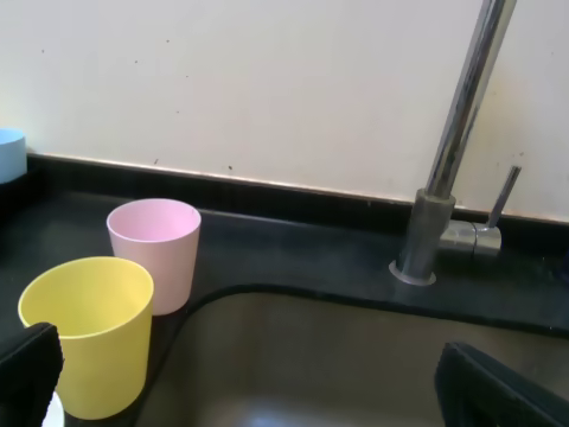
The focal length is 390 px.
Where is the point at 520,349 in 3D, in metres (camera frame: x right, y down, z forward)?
(0.209, 0.121, 0.359)

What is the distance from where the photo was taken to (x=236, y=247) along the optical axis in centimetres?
40.2

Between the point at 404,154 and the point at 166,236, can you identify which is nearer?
the point at 166,236

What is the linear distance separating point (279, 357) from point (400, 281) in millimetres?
137

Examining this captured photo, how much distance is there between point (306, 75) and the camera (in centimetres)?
41.4

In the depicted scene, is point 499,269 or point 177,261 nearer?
point 177,261

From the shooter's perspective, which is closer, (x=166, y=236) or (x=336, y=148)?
(x=166, y=236)

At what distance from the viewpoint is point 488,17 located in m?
0.31

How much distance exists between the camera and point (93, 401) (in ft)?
0.68

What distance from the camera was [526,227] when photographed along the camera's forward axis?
0.45 m

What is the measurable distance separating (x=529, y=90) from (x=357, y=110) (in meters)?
0.17

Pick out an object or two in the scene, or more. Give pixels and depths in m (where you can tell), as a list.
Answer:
- steel sink (345,368): 0.373 m
- yellow cup (90,333)
- tall faucet (452,154): 0.349 m
- pink cup (155,252): 0.272 m

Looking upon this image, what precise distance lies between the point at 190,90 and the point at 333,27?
16.5 cm

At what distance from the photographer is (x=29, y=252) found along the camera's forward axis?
360mm

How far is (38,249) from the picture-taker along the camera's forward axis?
0.36 meters

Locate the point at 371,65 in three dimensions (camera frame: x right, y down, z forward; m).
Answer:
(0.088, -0.151, 0.407)

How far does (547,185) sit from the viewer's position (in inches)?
17.77

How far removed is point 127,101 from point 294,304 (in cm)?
29.6
